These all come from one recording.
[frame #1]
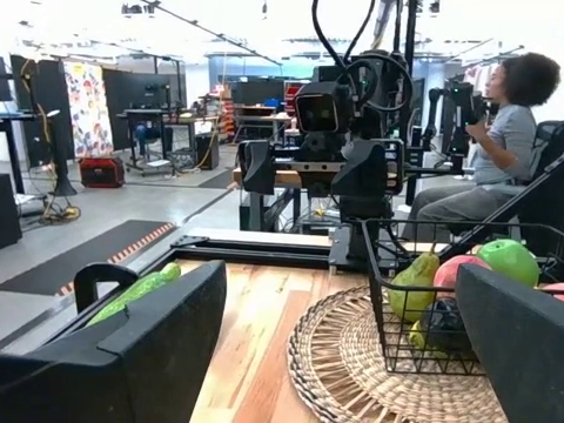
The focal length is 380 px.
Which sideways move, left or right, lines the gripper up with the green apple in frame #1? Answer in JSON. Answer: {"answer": "right"}
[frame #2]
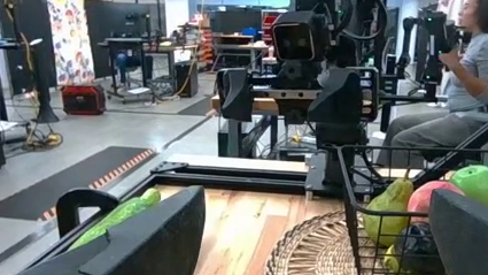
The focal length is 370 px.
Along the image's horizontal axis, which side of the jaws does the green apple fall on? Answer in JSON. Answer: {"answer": "right"}
